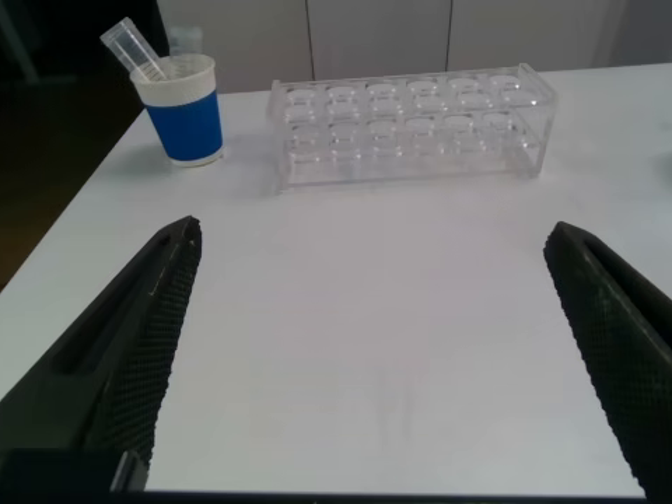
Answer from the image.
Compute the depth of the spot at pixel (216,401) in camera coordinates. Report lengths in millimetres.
Approximately 254 mm.

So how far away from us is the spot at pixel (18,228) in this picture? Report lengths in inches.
Its depth is about 69.0 in.

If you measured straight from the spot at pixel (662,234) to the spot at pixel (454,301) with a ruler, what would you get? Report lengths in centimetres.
About 17.7 cm apart.

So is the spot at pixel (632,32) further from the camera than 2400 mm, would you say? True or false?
false

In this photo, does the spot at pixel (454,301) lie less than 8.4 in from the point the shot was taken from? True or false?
false

